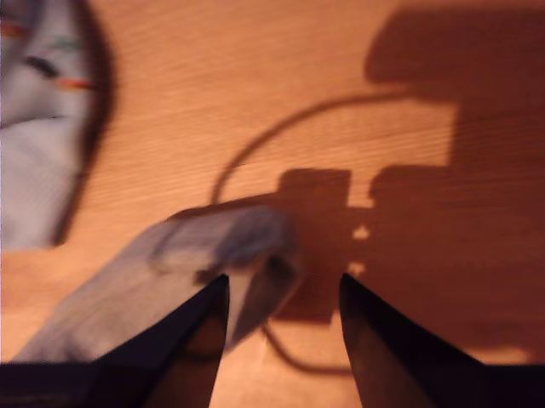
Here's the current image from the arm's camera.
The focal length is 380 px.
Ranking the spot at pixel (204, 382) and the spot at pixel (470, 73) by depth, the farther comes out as the spot at pixel (470, 73).
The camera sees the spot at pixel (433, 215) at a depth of 16 cm.
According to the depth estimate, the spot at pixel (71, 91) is 16 cm from the camera.
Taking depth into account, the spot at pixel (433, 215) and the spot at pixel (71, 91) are 16 cm apart.
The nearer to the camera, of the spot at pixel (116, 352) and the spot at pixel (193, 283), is the spot at pixel (116, 352).
